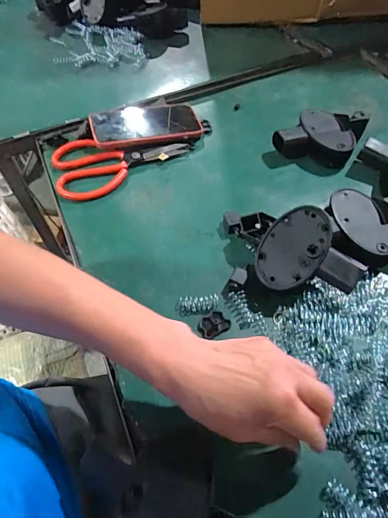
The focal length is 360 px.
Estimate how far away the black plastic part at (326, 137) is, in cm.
52.4
